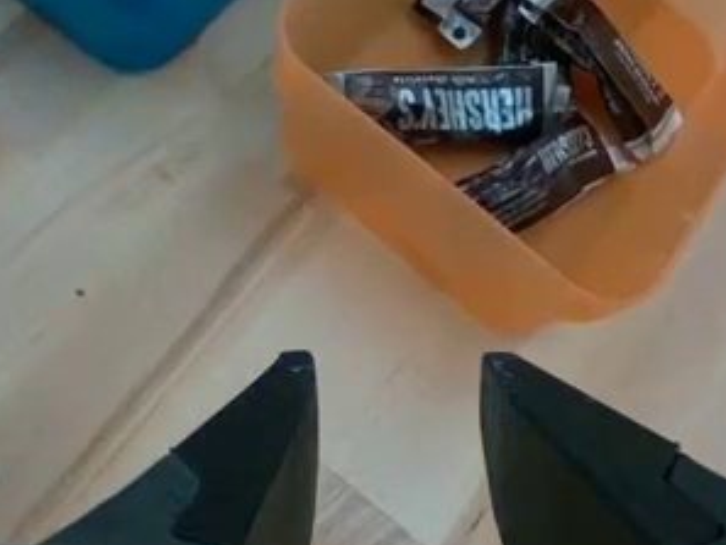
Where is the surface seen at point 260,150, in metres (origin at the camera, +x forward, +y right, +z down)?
(0.270, -0.036, -0.042)

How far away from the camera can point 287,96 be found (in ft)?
0.74

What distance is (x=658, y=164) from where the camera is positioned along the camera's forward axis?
29.6 centimetres

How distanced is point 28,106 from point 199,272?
8.1cm

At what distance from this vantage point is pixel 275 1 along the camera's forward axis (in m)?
0.29

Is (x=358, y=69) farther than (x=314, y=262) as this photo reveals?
Yes

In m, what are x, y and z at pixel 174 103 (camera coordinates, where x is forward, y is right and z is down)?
(0.269, -0.065, -0.058)

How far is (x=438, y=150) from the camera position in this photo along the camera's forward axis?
0.28m

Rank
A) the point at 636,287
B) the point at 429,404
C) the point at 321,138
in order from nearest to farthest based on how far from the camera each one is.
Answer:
the point at 636,287
the point at 321,138
the point at 429,404

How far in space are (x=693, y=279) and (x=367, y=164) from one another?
138 millimetres

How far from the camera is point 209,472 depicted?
0.230 ft

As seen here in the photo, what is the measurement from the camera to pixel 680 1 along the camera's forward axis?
0.33 m

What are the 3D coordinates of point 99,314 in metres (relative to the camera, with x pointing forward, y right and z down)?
(0.241, -0.082, 0.013)

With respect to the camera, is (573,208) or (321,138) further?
(573,208)

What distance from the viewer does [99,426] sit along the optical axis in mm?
231

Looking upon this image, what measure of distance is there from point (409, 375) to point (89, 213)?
0.378 feet

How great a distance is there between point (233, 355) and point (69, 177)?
0.08m

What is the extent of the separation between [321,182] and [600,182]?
0.10 m

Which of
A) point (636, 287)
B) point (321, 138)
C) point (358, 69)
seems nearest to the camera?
point (636, 287)

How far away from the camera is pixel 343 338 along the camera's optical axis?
25.5 cm

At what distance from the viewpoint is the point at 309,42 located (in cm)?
24.4

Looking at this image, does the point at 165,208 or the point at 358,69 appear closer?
the point at 165,208

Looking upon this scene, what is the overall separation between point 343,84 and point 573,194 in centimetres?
8.6
